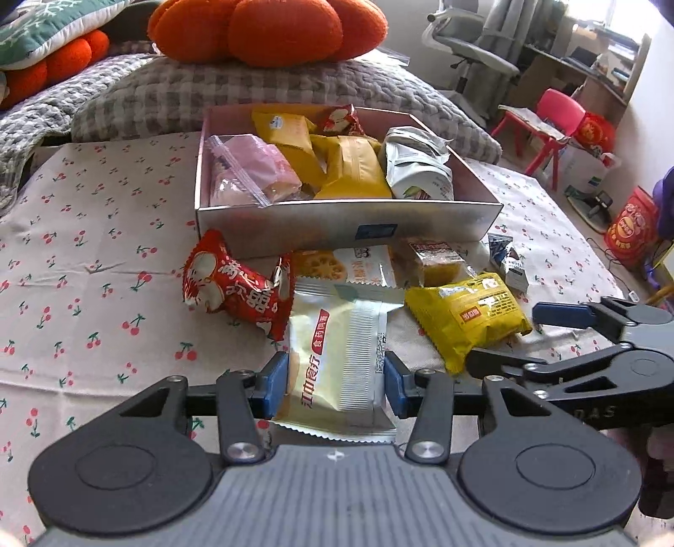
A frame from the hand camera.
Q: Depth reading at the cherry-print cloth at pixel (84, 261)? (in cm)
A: 19 centimetres
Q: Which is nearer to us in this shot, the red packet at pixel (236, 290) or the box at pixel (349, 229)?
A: the red packet
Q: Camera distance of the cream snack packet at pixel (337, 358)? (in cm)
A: 15 centimetres
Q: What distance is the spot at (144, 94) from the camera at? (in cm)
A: 28 centimetres
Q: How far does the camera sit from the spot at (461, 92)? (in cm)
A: 155 centimetres
